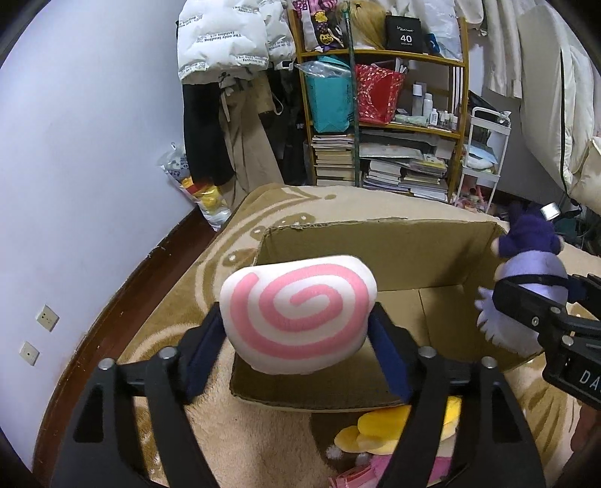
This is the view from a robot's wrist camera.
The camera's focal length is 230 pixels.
What is the depth value of point (269, 46)?
=> Around 59.9 centimeters
Find the depth of point (246, 323).
=> Around 9.4 centimeters
depth of point (155, 149)
=> Around 83.9 centimeters
camera to point (347, 317) distance pls
=> Around 9.7 centimeters
